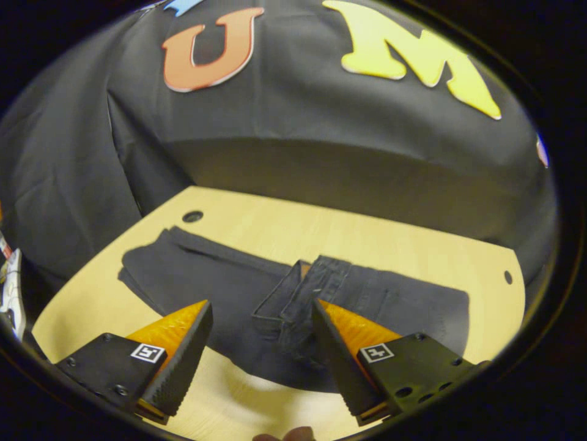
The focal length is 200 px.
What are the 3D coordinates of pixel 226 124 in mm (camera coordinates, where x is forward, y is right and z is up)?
(373, -140, 245)

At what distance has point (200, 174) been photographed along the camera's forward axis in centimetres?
49.2

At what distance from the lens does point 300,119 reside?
334mm

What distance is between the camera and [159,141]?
1.353 feet

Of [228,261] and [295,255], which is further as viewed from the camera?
[295,255]

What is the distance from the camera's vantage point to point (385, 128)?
0.972ft

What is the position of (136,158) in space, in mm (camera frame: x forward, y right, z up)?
(474, -517, 248)

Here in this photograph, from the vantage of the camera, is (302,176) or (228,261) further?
(302,176)

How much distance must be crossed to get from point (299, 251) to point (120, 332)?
0.340 m

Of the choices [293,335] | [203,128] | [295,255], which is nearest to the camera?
[293,335]

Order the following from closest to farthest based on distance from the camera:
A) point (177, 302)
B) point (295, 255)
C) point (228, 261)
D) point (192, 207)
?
point (177, 302)
point (228, 261)
point (295, 255)
point (192, 207)

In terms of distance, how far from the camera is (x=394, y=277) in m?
0.271

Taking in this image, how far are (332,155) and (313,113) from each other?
102mm

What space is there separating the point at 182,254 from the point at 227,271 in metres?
0.094

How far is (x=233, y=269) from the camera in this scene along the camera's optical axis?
0.903 ft

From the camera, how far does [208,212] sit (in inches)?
17.25

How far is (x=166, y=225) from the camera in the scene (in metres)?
0.388

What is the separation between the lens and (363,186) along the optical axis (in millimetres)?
389

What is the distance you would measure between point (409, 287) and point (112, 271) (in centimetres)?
52.8

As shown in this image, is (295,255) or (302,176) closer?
(295,255)

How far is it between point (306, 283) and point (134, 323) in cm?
26.5

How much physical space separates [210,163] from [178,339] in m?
0.477

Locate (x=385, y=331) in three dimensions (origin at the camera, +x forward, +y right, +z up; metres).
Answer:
(0.091, 0.059, -0.073)
